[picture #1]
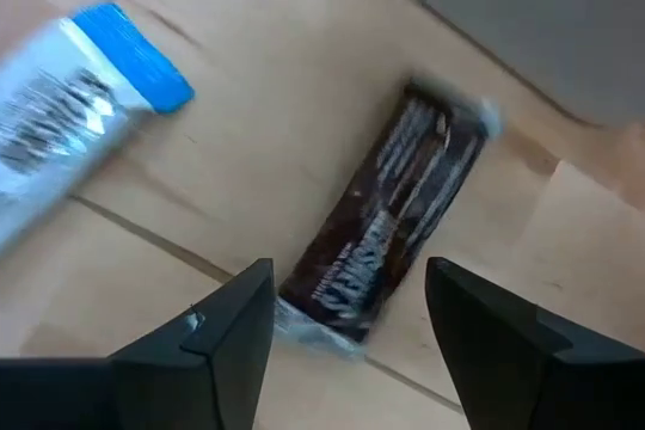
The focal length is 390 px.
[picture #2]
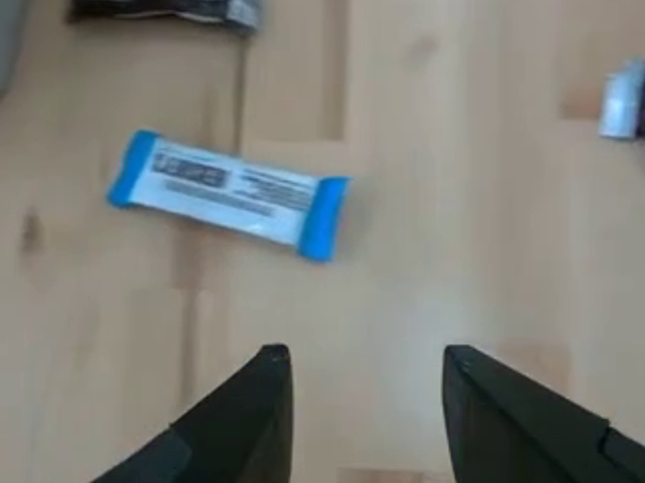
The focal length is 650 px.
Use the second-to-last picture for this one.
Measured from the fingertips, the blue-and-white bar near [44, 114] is 3.6 inches away.
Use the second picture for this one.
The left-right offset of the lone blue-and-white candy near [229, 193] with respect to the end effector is 1.7 inches to the left.
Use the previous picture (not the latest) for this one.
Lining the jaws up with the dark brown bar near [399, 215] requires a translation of 0.4 inches to the right and 0.6 inches up.
